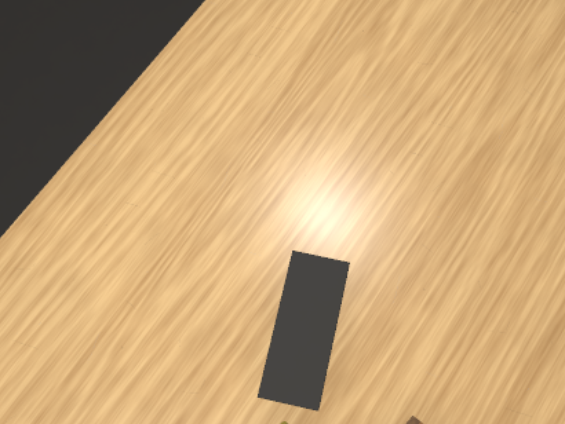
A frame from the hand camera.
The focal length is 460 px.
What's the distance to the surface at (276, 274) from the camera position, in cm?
about 43.3 centimetres
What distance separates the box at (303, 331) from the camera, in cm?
about 37.7 centimetres
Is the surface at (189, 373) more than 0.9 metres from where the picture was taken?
no
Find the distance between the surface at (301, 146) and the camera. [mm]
about 469 millimetres
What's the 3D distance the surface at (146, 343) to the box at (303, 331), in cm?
about 15.0 centimetres
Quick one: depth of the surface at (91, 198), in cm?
about 47.5 centimetres
